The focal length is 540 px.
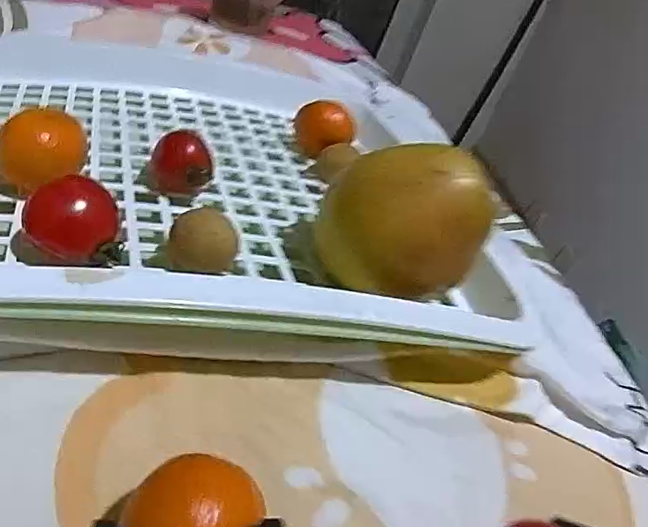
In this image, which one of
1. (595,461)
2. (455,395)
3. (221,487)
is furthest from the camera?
(595,461)

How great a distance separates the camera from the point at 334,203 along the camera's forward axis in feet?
0.716

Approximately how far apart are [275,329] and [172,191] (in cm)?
10.6

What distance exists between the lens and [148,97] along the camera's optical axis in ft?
1.075

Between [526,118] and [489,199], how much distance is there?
6.660 feet

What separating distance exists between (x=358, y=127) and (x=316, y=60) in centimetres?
17.7

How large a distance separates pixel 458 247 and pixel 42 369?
159 mm

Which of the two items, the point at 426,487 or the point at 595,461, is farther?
the point at 595,461

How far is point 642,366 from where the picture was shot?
4.180ft

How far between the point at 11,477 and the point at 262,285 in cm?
9.7

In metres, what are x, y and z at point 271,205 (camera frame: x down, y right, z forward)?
(-0.029, -0.025, 0.270)

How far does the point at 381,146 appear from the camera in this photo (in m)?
0.369

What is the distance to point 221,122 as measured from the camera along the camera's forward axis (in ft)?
1.088

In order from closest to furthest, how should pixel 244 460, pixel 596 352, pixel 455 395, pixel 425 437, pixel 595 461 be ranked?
pixel 244 460
pixel 425 437
pixel 455 395
pixel 595 461
pixel 596 352

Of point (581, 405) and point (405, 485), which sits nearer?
point (405, 485)

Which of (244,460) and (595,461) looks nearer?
(244,460)

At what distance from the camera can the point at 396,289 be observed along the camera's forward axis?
0.215 meters

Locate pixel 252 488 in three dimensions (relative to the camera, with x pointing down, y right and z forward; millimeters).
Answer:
(52, -16, 119)

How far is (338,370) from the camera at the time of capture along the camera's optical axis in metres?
0.213

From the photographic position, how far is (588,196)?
5.507 ft

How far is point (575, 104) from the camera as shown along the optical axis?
5.807ft

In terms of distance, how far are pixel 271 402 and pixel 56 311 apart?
82 mm

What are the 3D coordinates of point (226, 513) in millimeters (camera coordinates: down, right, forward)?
(54, -20, 107)
